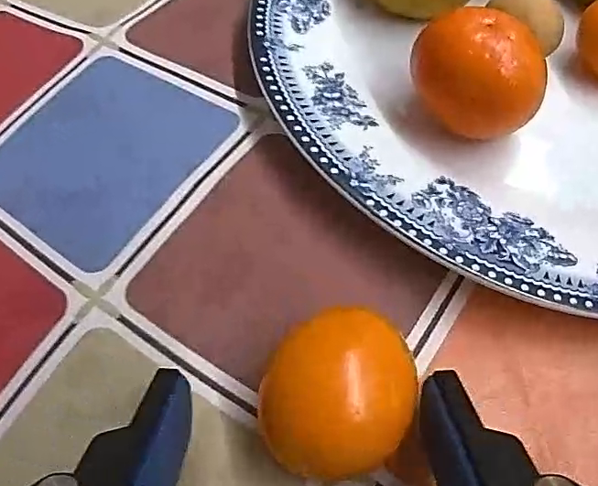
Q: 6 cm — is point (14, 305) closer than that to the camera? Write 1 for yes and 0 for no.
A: 0
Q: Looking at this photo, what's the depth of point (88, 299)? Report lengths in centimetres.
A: about 14.1 cm
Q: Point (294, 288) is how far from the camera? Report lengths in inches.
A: about 5.6 in
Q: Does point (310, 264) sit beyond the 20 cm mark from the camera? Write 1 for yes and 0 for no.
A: 0
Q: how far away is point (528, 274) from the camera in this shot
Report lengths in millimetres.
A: about 129 mm
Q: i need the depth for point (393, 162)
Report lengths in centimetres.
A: about 14.9 cm
